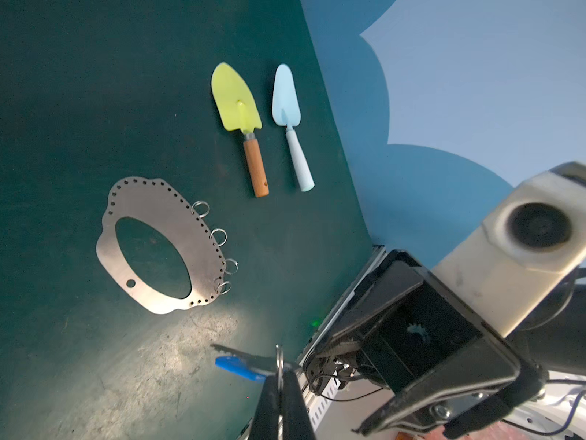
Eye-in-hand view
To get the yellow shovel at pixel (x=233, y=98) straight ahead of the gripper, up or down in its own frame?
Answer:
Up.
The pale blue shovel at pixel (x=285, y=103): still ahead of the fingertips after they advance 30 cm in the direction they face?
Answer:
Yes.
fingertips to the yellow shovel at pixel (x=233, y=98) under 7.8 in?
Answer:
No.
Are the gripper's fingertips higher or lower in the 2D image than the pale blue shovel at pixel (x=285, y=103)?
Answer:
Lower.
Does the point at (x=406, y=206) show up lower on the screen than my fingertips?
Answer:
No.
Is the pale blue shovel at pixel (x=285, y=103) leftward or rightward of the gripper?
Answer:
Right.
